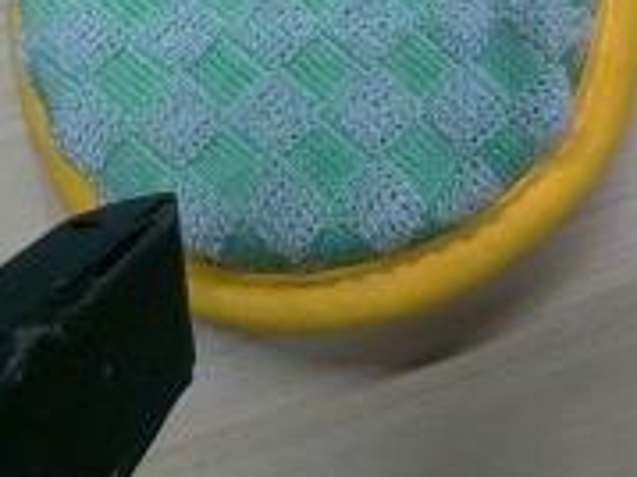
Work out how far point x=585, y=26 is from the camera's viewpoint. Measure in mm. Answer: 122
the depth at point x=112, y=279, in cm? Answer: 7.9
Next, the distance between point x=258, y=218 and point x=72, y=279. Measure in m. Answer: 0.051
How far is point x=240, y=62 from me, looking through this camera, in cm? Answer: 13.2
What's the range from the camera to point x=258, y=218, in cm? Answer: 12.6
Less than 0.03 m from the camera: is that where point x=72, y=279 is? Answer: No
